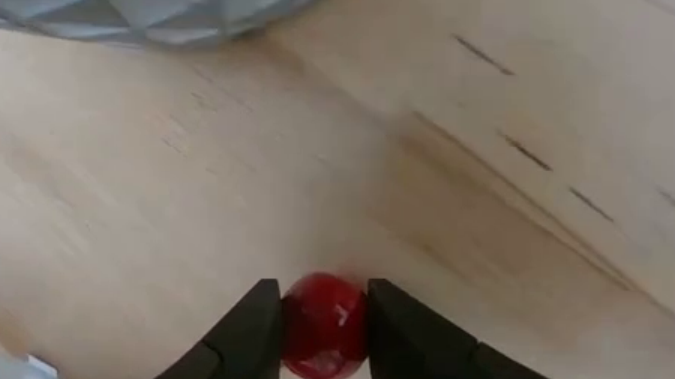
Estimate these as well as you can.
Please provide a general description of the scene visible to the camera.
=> The view looks down on a light wooden surface marked with several dark streaks. A glossy red, round object is situated between two black gripper fingers at the bottom edge. Part of a grey object with a faceted, diamond-like pattern is visible at the upper left, and a small pale item appears at the lower left corner.
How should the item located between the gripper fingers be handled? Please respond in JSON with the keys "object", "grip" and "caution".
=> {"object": "glossy red round object", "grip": "close both fingers gently and evenly around its middle", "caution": "its smooth, rounded surface may slip or roll, so avoid sudden movements"}
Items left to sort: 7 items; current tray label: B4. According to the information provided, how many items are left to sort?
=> 7 items
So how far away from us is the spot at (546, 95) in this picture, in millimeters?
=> roughly 100 mm
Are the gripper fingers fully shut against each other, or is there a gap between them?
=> The gripper fingers are not fully shut against each other, as there is a gap between them.
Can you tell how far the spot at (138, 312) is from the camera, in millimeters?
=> roughly 138 mm
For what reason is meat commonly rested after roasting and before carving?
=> Resting allows the juices to redistribute within the meat, so that less liquid is lost when it is carved.
